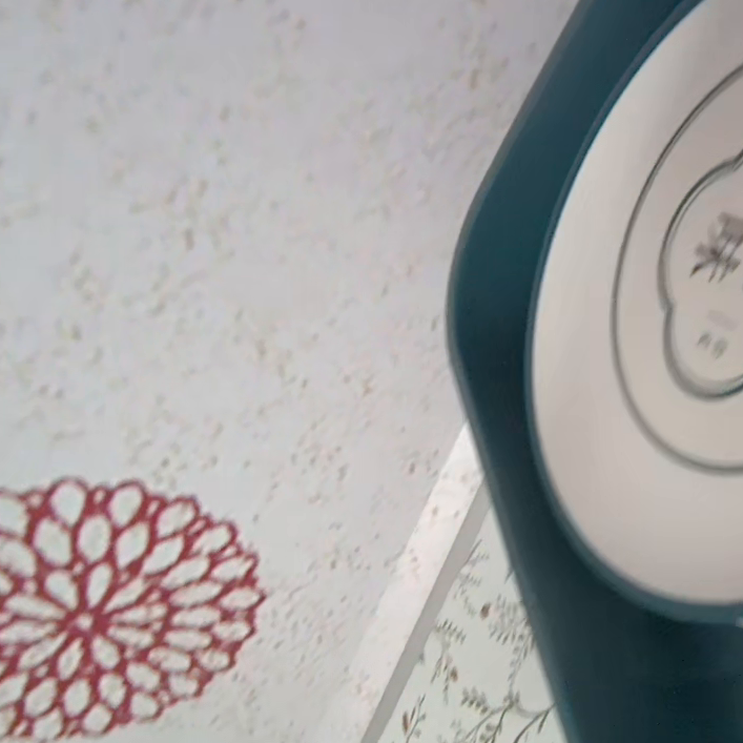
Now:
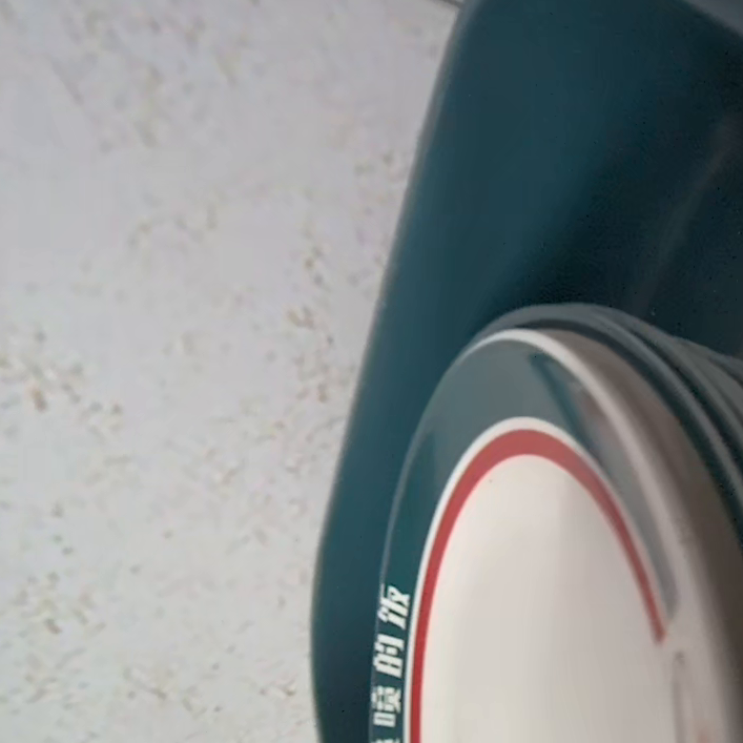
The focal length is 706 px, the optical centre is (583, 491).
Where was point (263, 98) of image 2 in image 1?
out of view
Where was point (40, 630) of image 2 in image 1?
[178, 238]
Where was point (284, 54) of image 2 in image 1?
out of view
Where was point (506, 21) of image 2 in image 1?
out of view
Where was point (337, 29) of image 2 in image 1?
out of view
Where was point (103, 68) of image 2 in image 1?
out of view
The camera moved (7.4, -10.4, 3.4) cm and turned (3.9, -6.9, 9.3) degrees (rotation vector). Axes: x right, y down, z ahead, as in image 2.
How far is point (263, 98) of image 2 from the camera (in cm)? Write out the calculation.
Same point in image 1: out of view, so can't triangulate
Estimated depth ≈ 24.1 cm
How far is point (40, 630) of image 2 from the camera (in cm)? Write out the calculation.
Same point in image 1: (178, 238)
Lens distortion: small, but non-square pixels can throw off triangulation
Estimated depth ≈ 28.1 cm
